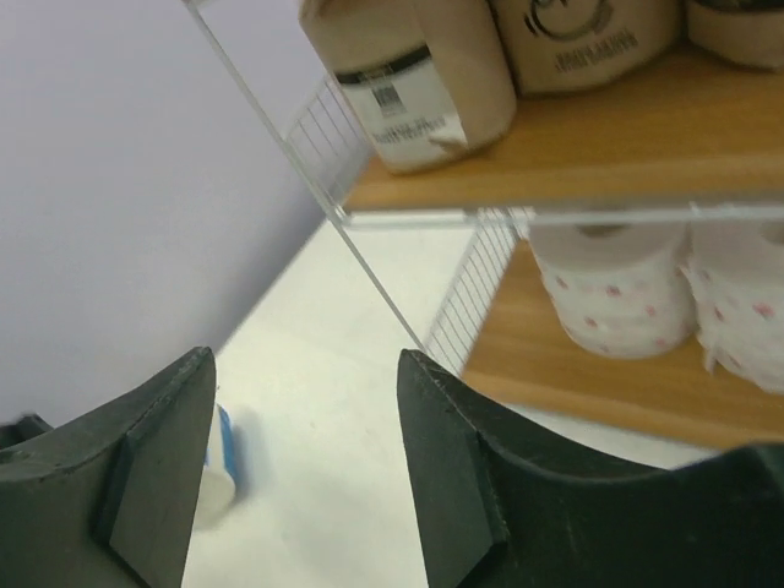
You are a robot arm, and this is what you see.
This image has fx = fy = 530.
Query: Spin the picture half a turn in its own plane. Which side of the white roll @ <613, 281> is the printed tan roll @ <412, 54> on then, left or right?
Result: Right
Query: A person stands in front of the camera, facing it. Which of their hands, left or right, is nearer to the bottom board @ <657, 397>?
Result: Left
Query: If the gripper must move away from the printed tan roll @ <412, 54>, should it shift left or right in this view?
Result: Left
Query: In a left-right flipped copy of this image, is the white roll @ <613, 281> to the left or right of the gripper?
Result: Left
